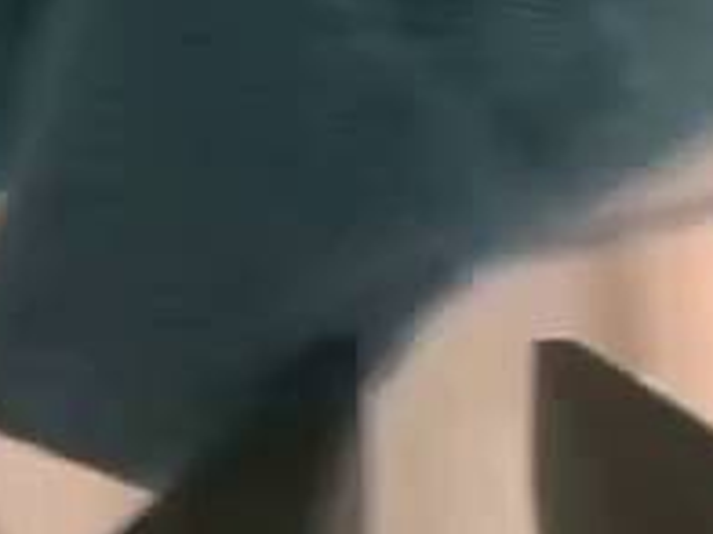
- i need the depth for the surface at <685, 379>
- 26.3 centimeters
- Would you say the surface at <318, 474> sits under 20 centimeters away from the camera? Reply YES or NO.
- YES
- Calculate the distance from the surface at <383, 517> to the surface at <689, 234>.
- 8.8 centimeters
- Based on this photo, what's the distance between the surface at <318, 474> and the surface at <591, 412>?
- 2.4 centimeters
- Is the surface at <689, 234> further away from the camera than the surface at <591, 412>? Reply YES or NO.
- YES
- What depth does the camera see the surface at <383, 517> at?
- 25.1 centimeters
